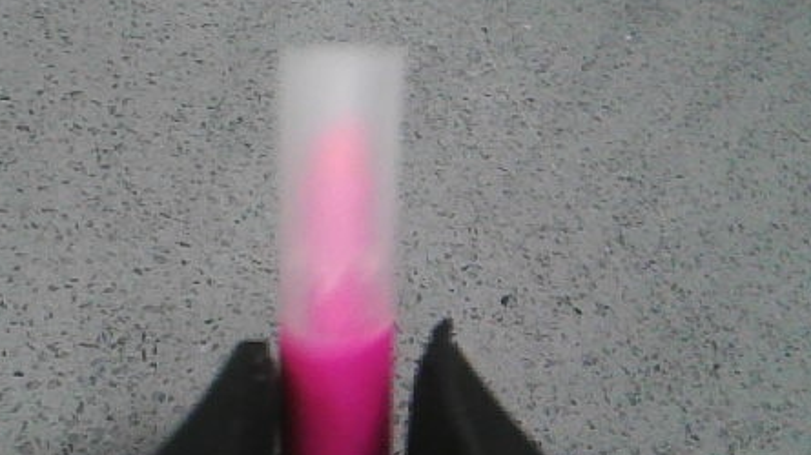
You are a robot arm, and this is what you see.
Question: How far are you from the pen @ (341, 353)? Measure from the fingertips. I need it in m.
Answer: The Euclidean distance from the gripper fingertips to the pen @ (341, 353) is 0.016 m.

